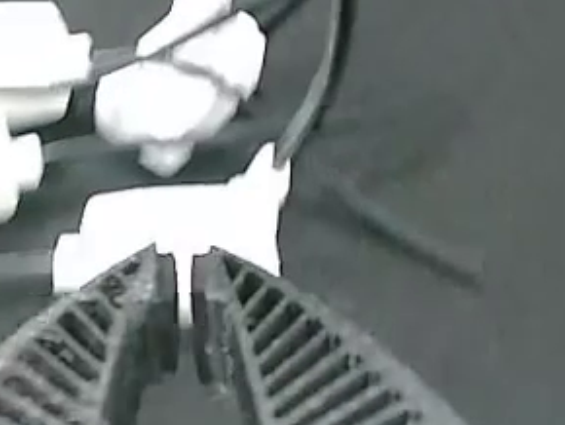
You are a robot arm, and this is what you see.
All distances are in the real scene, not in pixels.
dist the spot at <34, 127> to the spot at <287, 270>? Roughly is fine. approximately 0.08 m
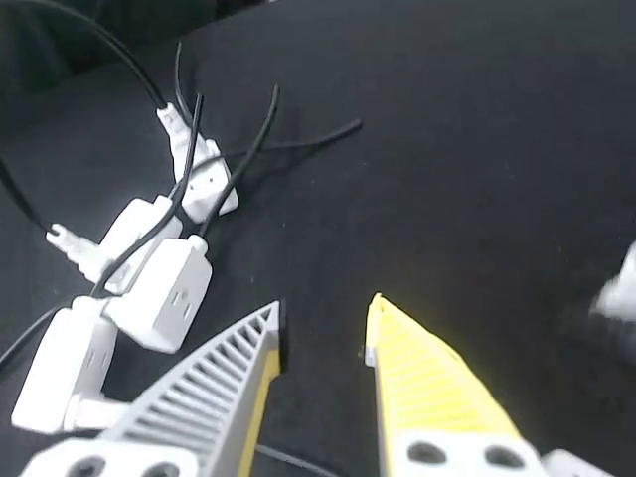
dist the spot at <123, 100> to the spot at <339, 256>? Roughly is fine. approximately 0.23 m
